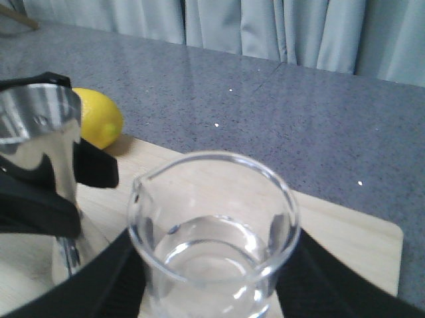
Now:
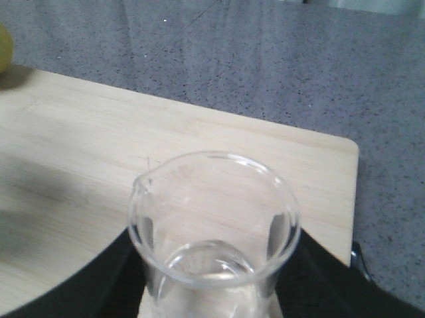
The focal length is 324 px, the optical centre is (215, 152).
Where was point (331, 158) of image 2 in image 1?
[379, 241]
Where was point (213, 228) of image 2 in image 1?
hidden
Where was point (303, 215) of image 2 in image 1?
hidden
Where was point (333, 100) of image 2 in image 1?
[381, 179]
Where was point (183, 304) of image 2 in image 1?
moved
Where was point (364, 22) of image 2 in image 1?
[412, 98]
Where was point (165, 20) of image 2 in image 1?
[230, 90]
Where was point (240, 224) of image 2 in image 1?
hidden
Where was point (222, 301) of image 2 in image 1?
moved
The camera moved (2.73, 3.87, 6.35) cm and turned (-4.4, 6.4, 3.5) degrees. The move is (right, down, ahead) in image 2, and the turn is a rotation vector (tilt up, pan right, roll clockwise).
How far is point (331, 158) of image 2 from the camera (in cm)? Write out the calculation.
In image 1: (379, 241)
Lens distortion: small
With the camera's turn undone = (379, 241) rotated by (4.4, -6.4, -3.5) degrees = (338, 203)
Parallax in y = 203 - 158 = 45 px
Pixels from centre = 203 - 152 = 51 px
Depth = (focal length * move down - pixels from centre * move ahead) / parallax = (324 * 3.87 - 51 * 6.35) / 45 = (1253.88 - 323.85) / 45 = 930.03 / 45 = 20.7 cm
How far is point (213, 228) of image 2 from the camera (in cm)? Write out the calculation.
In image 1: hidden, so can't triangulate
Estimated depth ~ 13.8 cm
